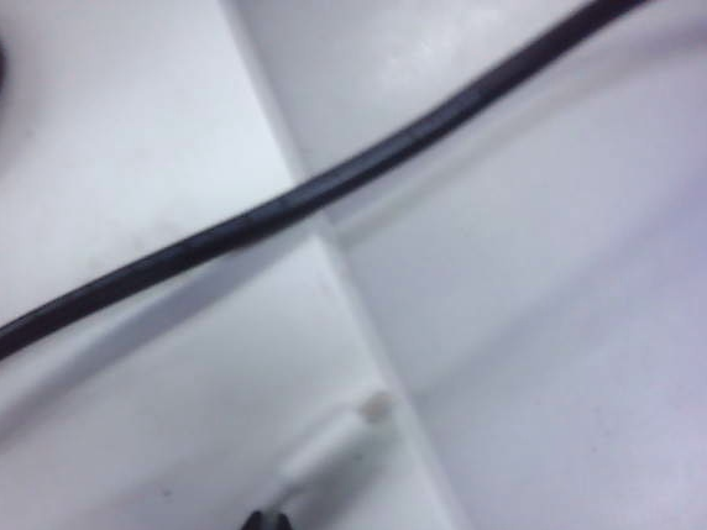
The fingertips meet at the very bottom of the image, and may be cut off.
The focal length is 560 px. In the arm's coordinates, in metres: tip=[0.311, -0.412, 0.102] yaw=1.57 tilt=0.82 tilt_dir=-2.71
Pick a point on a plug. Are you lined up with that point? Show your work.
Plug: pixel (333, 445)
Going straight down, the gripper lands at: (309, 510)
Error right in the picture ≈ 0.004 m
Error up in the picture ≈ 0.013 m
Picture right, in the arm's axes = (cos(yaw), sin(yaw)) = (cos(1.57), sin(1.57)) = (0.001, 1.000)
Picture up, in the arm's axes = (-sin(yaw), cos(yaw)) = (-1.000, 0.001)
Move = error right · picture right + error up · picture up = 0.004 · (0.001, 1.000) + 0.013 · (-1.000, 0.001) = (-0.013, 0.004) m
New position = tip + move = (0.311, -0.412) + (-0.013, 0.004) = (0.298, -0.408) m
Length of the move = √((-0.013)² + 0.004²) = 0.014 m
Lined up (within 0.02 m)? 0.014 < 0.02, so yes
